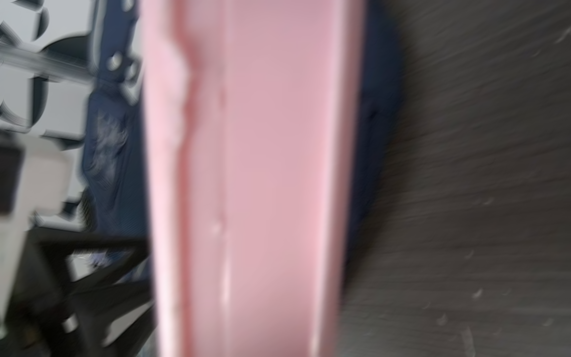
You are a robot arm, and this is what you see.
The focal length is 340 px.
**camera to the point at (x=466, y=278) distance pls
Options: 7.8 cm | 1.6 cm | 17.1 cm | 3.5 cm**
17.1 cm

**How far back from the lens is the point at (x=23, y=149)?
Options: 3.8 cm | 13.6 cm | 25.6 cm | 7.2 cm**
13.6 cm

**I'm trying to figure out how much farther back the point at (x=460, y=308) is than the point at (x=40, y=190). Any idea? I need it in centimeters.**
3.1 cm

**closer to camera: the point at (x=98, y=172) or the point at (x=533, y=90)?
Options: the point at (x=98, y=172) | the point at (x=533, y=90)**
the point at (x=533, y=90)

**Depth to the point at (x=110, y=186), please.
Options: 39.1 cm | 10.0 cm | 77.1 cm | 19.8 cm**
39.1 cm

